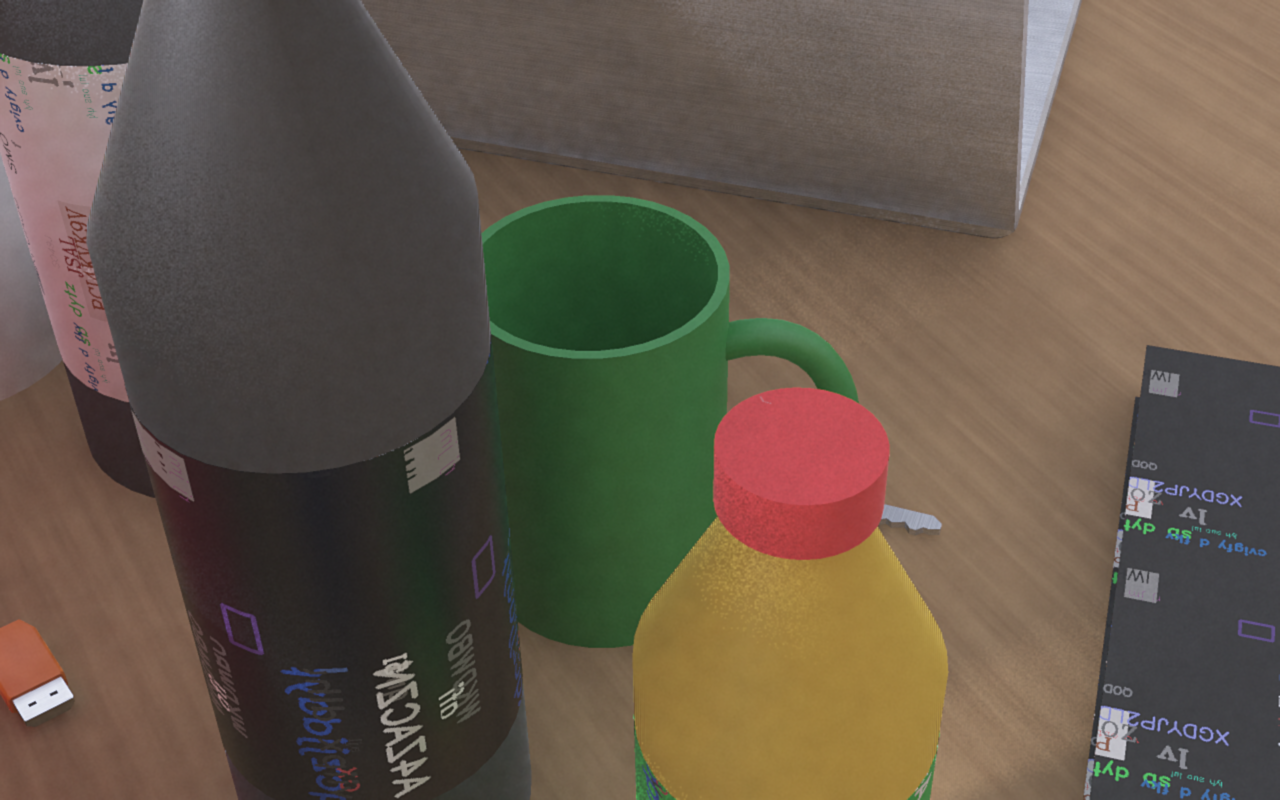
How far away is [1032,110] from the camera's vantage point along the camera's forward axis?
69.5cm

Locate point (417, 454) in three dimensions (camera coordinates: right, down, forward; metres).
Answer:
(-0.044, 0.011, 0.350)

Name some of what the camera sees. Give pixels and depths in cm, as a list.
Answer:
- laptop [756,95]: 59.1 cm
- bottle [790,625]: 30.7 cm

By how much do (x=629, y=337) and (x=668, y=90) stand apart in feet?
0.416

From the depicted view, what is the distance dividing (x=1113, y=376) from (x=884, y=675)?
0.304m

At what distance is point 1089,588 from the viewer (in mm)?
518

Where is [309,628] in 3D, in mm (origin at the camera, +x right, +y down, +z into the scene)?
(-69, 48, 370)

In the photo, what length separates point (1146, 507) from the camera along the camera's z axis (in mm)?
510

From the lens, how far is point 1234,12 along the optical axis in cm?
77.6

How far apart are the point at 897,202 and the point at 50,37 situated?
1.035ft

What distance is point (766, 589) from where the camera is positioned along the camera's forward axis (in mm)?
307

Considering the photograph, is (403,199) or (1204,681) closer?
(403,199)

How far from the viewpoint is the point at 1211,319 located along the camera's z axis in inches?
24.11

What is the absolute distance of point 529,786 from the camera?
462mm

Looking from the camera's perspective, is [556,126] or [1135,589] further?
[556,126]

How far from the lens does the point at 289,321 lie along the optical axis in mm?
318

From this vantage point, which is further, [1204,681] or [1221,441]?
[1221,441]

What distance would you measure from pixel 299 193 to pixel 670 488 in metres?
0.183
